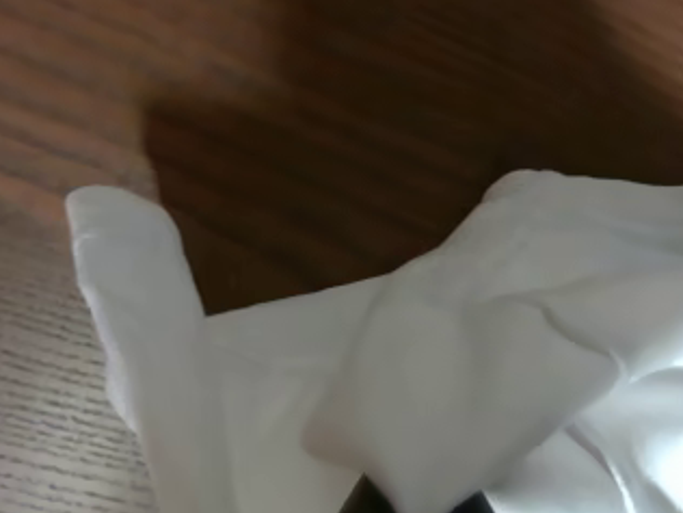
the spot at column 675, row 377 distance from viewpoint (m) ... 0.244
depth to the spot at column 671, row 488 (m) ... 0.248
depth at the spot at column 333, row 182 (m) ... 0.235
the spot at column 193, row 511 distance from viewpoint (m) ... 0.241
depth to the spot at column 44, row 490 (m) ... 0.240
the spot at column 72, row 254 depth from viewpoint (m) ... 0.228
camera-to-spot at column 165, row 496 distance (m) ... 0.242
